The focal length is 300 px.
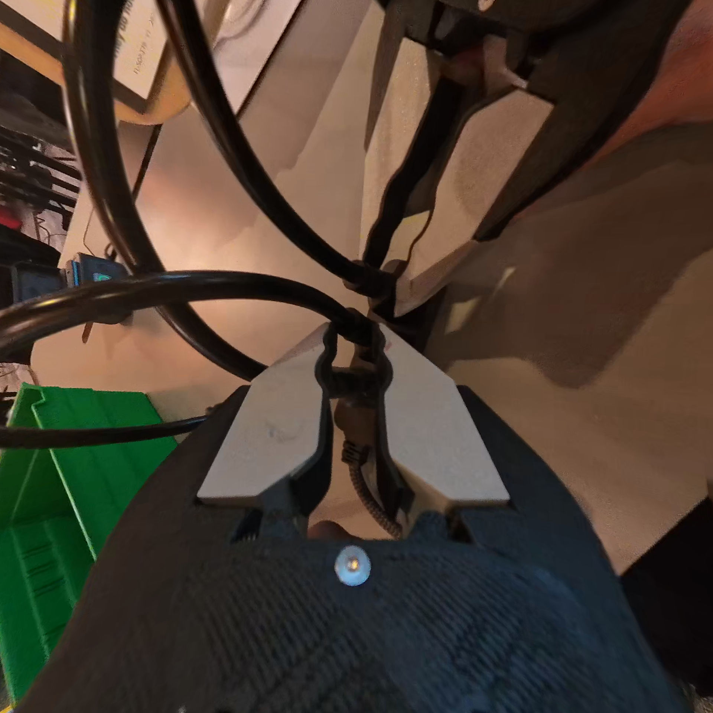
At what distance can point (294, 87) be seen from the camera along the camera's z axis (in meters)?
0.268

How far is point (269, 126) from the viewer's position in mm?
282

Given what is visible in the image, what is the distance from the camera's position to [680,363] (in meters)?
0.143

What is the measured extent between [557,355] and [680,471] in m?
0.073

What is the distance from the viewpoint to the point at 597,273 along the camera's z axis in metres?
0.159

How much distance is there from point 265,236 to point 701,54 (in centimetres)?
26.8

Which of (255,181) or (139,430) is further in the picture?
(139,430)

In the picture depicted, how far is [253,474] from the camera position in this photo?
0.225 feet

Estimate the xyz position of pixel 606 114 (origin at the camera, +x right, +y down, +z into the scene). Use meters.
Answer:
(0.064, -0.062, 0.076)

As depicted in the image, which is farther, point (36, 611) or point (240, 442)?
point (36, 611)

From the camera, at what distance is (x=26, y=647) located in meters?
0.283

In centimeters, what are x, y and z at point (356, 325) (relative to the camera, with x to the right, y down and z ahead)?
(0.0, -1.4, 13.5)

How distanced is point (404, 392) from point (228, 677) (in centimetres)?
6.9

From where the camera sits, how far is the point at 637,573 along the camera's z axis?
5.82 inches

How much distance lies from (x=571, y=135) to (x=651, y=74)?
18mm

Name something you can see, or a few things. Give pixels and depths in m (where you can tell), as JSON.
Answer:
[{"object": "power cord", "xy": [216, 279]}, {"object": "pale tabletop", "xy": [578, 443], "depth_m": 0.160}, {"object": "green plastic bin", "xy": [65, 482], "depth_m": 0.225}, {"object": "braided cable", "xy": [370, 497]}]

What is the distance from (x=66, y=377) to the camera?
18.69 inches

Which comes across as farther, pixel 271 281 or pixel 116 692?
pixel 271 281
